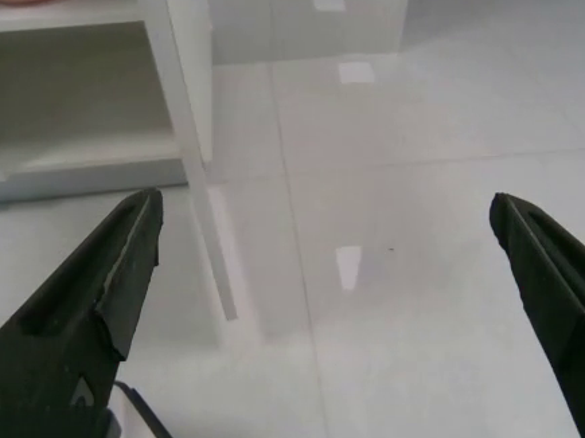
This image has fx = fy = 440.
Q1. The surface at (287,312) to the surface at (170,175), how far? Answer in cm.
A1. 41.2 cm

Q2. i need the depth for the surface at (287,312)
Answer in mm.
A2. 796 mm

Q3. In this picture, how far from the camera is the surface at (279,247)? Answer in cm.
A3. 88.5 cm

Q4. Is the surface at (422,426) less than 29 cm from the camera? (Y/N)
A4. N

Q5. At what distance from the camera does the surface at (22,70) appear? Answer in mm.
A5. 1058 mm

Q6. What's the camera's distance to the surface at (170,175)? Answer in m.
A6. 0.972 m

